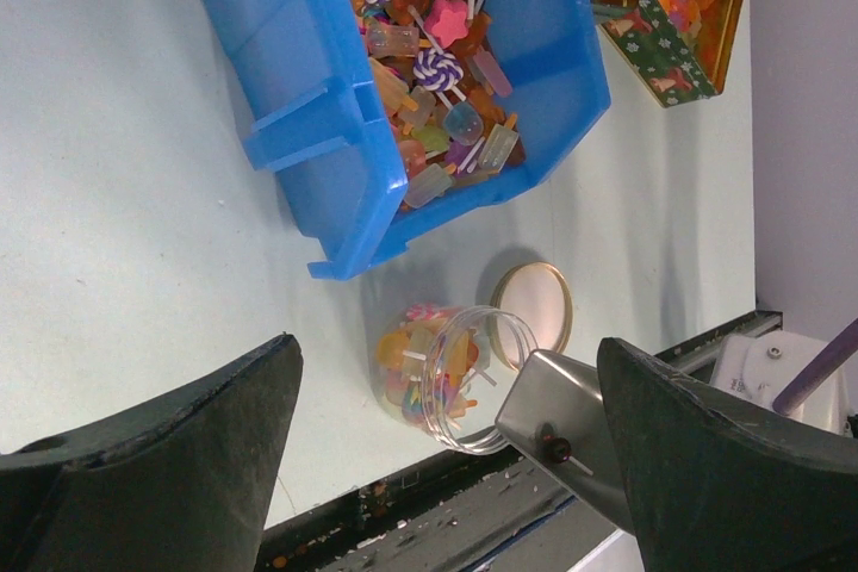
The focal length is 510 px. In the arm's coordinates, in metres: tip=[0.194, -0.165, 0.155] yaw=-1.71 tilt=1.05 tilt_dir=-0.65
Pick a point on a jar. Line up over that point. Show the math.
Jar: at (445, 368)
Where the gripper would land: (259, 316)
Error right in the image: about 0.087 m
Error up in the image: about -0.032 m
Image right, in the arm's axes = (cos(yaw), sin(yaw)) = (cos(-1.71), sin(-1.71)) = (-0.139, -0.990)
Image up, in the arm's axes = (-sin(yaw), cos(yaw)) = (0.990, -0.139)
Move = error right * image right + error up * image up = 0.087 * (-0.139, -0.990) + (-0.032) * (0.990, -0.139) = (-0.044, -0.082) m
Target = tip + move = (0.194, -0.165) + (-0.044, -0.082) = (0.150, -0.247) m
Distance to move = sqrt((-0.044)^2 + (-0.082)^2) = 0.093 m
Lined up to begin with (within 0.02 m)? 0.093 >= 0.02, so no
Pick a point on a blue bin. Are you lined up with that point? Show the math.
Blue bin: at (322, 140)
Where the gripper would land: (259, 316)
Error right in the image: about -0.005 m (measured in the arm's xy plane; from this camera angle, the point appears right of the landing spot)
Error up in the image: about 0.073 m
Image right, in the arm's axes = (cos(yaw), sin(yaw)) = (cos(-1.71), sin(-1.71)) = (-0.139, -0.990)
Image up, in the arm's axes = (-sin(yaw), cos(yaw)) = (0.990, -0.139)
Move = error right * image right + error up * image up = -0.005 * (-0.139, -0.990) + 0.073 * (0.990, -0.139) = (0.073, -0.005) m
Target = tip + move = (0.194, -0.165) + (0.073, -0.005) = (0.267, -0.170) m
Distance to move = sqrt(0.073^2 + (-0.005)^2) = 0.073 m
Lined up (within 0.02 m)? 0.073 >= 0.02, so no
